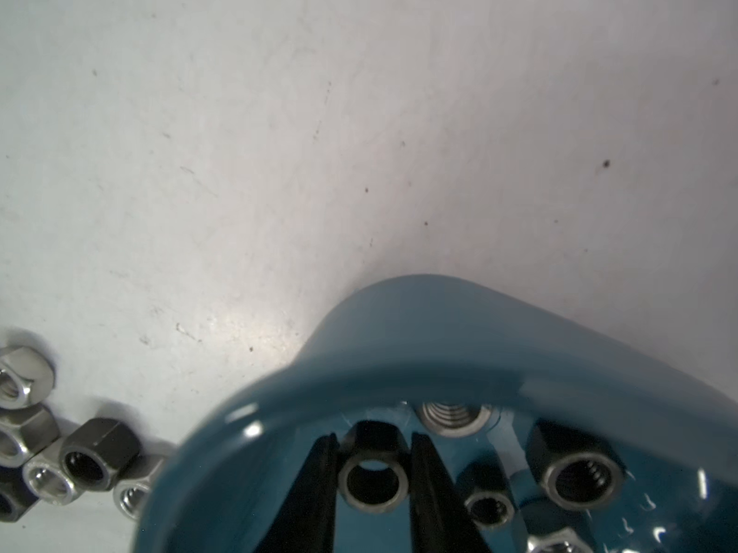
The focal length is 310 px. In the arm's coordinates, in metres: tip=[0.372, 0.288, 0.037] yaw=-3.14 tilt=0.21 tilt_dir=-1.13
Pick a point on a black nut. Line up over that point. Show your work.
Black nut: at (373, 473)
Spot straight below the gripper: (379, 452)
Gap right in the picture ≈ -0.001 m
Gap up in the picture ≈ -0.005 m
Picture right, in the arm's axes = (cos(yaw), sin(yaw)) = (cos(-3.14), sin(-3.14)) = (-1.000, -0.002)
Picture up, in the arm's axes = (-sin(yaw), cos(yaw)) = (0.002, -1.000)
Move = gap right * picture right + gap up * picture up = -0.001 * (-1.000, -0.002) + (-0.005) * (0.002, -1.000) = (0.001, 0.005) m
Target = tip + move = (0.372, 0.288) + (0.001, 0.005) = (0.373, 0.293) m
Distance to move = sqrt(0.001^2 + 0.005^2) = 0.005 m
Already lined up (within 0.02 m)? 0.005 < 0.02, so yes
